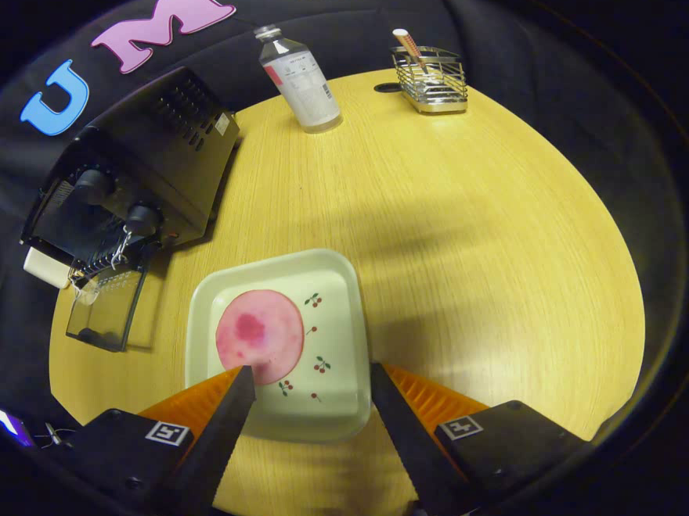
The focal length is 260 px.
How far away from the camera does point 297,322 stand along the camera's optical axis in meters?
0.189

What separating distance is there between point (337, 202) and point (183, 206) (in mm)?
158

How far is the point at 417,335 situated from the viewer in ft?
0.538

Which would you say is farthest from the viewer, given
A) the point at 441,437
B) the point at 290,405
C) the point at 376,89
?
the point at 376,89

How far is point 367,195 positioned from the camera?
9.32 inches

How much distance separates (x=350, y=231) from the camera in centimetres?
22.2

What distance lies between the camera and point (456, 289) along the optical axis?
0.171 metres

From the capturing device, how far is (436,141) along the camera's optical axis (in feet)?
0.821

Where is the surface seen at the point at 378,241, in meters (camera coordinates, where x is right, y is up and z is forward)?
(0.028, 0.015, 0.209)

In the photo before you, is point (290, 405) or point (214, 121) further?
point (214, 121)

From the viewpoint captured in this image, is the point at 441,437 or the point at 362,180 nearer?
the point at 441,437

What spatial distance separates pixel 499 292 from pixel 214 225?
1.015ft

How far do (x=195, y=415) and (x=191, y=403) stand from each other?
0.042 feet

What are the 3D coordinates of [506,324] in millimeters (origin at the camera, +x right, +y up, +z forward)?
(115, -50, 147)

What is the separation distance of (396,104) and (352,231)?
0.265 m

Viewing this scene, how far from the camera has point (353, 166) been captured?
0.263 m

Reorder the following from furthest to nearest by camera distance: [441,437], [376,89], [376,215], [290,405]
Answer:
[376,89] > [376,215] > [290,405] > [441,437]

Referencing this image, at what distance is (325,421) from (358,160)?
283 mm

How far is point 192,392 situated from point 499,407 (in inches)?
5.57

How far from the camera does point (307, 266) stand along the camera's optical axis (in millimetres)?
209

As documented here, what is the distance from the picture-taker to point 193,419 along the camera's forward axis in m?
0.070

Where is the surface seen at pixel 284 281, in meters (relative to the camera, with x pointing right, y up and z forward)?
(-0.051, -0.022, 0.213)

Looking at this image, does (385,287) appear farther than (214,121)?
No
